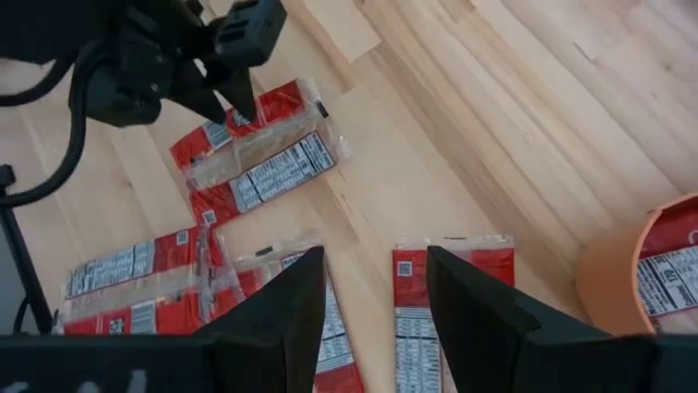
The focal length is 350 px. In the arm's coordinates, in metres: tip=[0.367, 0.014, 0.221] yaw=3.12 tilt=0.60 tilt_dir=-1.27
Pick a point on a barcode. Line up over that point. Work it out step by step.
Barcode: at (142, 310)
Going straight down, the gripper lands at: (408, 270)
Offset right in the image ≈ -0.250 m
Offset up in the image ≈ -0.039 m
Image right, in the arm's axes = (cos(yaw), sin(yaw)) = (cos(3.12), sin(3.12)) = (-1.000, 0.022)
Image up, in the arm's axes = (-sin(yaw), cos(yaw)) = (-0.022, -1.000)
Move = offset right × image right + offset up × image up = -0.250 × (-1.000, 0.022) + (-0.039) × (-0.022, -1.000) = (0.251, 0.034) m
Target = tip + move = (0.367, 0.014) + (0.251, 0.034) = (0.618, 0.048) m
Length of the move = √(0.251² + 0.034²) = 0.253 m
Lined up already (within 0.02 m)? 0.253 ≥ 0.02, so no
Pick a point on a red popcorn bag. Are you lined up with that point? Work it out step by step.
Red popcorn bag: at (422, 374)
Going straight down, the gripper lands at: (408, 270)
Offset right in the image ≈ 0.009 m
Offset up in the image ≈ -0.089 m
Image right, in the arm's axes = (cos(yaw), sin(yaw)) = (cos(3.12), sin(3.12)) = (-1.000, 0.022)
Image up, in the arm's axes = (-sin(yaw), cos(yaw)) = (-0.022, -1.000)
Move = offset right × image right + offset up × image up = 0.009 × (-1.000, 0.022) + (-0.089) × (-0.022, -1.000) = (-0.007, 0.089) m
Target = tip + move = (0.367, 0.014) + (-0.007, 0.089) = (0.360, 0.103) m
Length of the move = √((-0.007)² + 0.089²) = 0.089 m
Lined up (within 0.02 m)? 0.089 ≥ 0.02, so no
